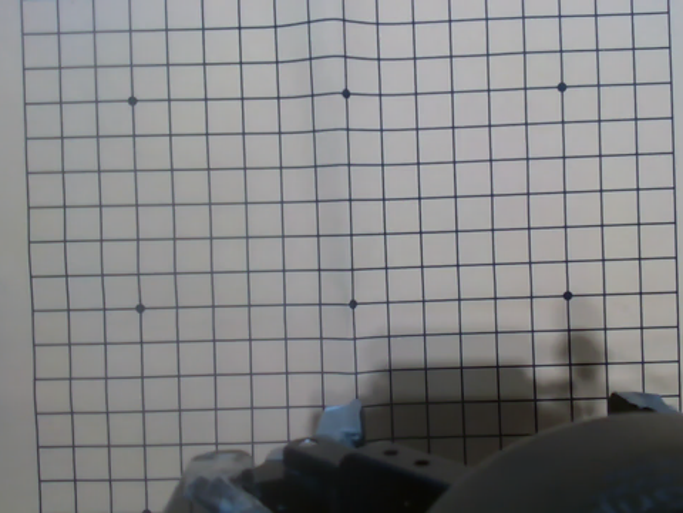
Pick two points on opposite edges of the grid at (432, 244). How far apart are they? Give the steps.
Real size ≈ 42.0 cm
Edges: (30, 257), (675, 237)
Apparent size = sqrt((675 - 30)^2 + (257 - 237)^2) = 645 px
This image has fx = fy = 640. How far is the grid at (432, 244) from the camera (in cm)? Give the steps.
Distance from the camera = focal length * real size / apparent size = 640 * 42.0 / 645 = 41.7 cm
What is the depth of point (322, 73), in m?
0.42
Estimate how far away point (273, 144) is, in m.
0.42
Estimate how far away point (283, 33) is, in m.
0.42
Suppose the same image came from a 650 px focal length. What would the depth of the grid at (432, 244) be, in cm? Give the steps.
Distance from the camera = focal length * real size / apparent size = 650 * 42.0 / 645 = 42.3 cm
